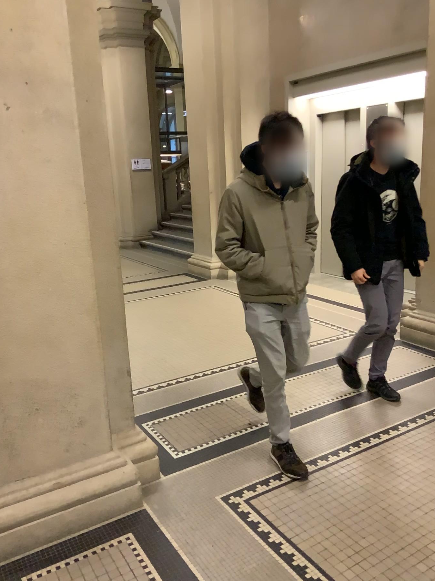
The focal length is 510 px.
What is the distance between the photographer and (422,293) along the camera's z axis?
4.43 m

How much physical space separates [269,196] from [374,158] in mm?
1039

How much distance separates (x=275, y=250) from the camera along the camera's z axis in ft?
8.37

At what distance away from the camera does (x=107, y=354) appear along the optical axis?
2531 millimetres

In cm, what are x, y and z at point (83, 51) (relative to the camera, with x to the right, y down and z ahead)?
(-55, -98, 210)

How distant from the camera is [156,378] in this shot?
3.99 meters

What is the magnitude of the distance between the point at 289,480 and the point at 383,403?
113 cm

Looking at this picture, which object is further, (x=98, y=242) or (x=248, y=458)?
(x=248, y=458)

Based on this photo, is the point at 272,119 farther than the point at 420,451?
No

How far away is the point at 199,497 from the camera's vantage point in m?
2.54

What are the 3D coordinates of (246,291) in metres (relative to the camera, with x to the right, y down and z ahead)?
(0.15, 0.00, 2.63)

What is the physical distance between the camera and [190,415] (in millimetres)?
3402

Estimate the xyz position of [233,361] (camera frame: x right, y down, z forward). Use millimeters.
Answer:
(138, 601, 4349)

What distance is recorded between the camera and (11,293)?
6.90 feet

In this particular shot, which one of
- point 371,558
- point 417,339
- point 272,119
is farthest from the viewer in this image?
point 417,339

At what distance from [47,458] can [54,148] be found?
4.48 ft

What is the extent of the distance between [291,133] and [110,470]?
1.81m

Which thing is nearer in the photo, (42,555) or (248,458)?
(42,555)

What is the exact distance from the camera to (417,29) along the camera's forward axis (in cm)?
428

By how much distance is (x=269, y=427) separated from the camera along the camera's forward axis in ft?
9.29

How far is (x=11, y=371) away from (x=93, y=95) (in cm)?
122

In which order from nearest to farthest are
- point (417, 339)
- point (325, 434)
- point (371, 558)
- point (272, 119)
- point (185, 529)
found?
1. point (371, 558)
2. point (185, 529)
3. point (272, 119)
4. point (325, 434)
5. point (417, 339)

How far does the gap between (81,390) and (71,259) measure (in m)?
0.61
